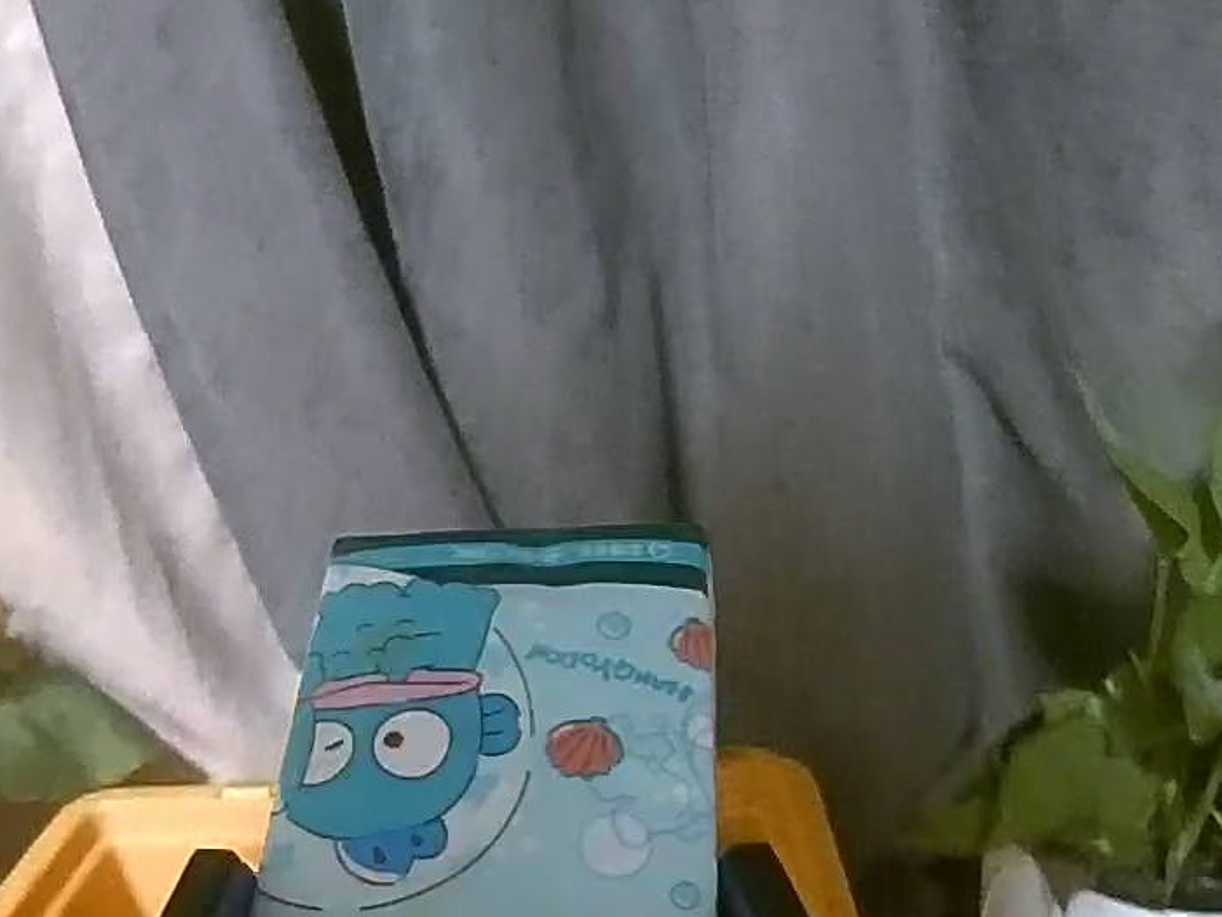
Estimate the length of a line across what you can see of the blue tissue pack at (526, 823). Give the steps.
True span ≈ 4.7 cm
Opposite edges: (269, 823), (717, 823)
Apparent span = 717 - 269 = 448 px
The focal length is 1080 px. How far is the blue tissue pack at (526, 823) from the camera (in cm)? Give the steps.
Depth = focal length × true span / apparent span = 1080 × 4.7 / 448 = 11.3 cm
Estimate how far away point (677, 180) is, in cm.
38.9
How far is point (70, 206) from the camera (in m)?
0.45
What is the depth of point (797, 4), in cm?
27.7
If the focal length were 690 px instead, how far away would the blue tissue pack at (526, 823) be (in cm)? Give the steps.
Depth = focal length × true span / apparent span = 690 × 4.7 / 448 = 7.2 cm
